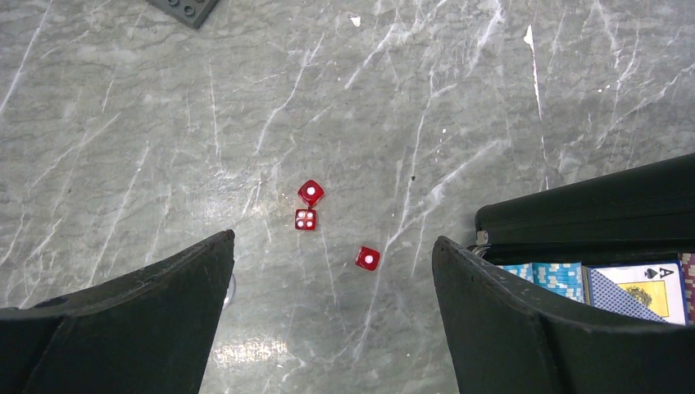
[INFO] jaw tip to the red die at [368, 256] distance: 15.8 cm
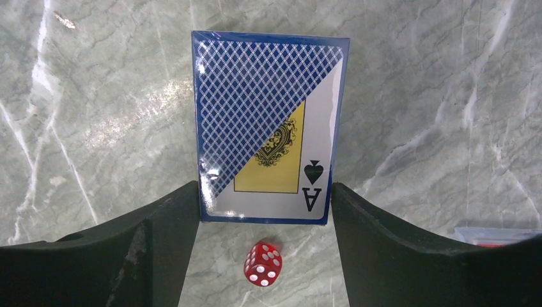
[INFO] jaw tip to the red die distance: 4.8 cm
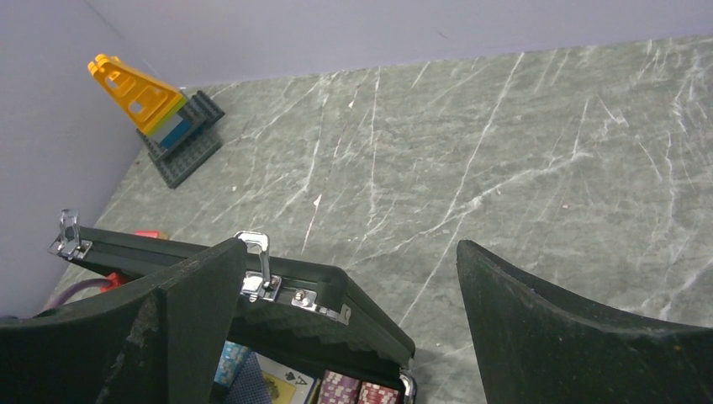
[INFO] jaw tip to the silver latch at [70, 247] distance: 28.2 cm
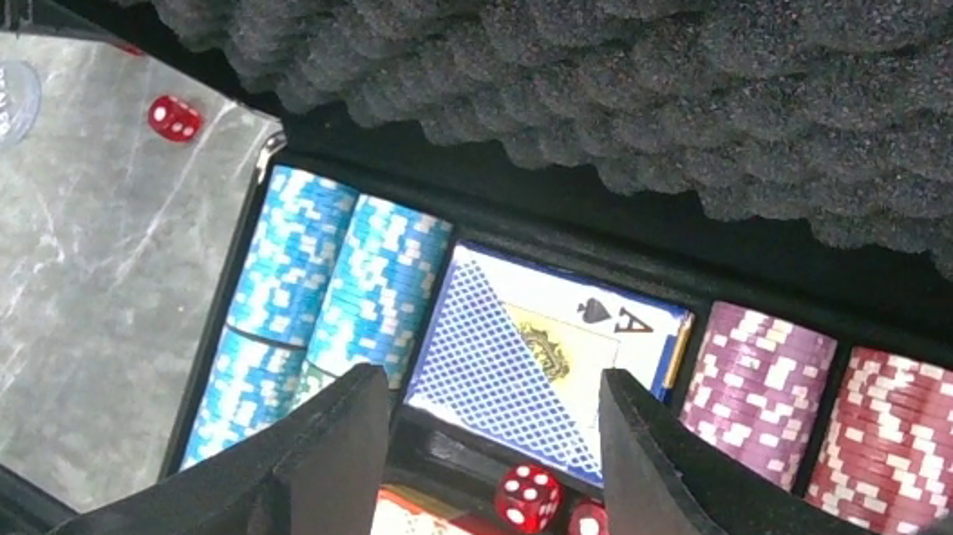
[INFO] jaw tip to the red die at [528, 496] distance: 13.8 cm
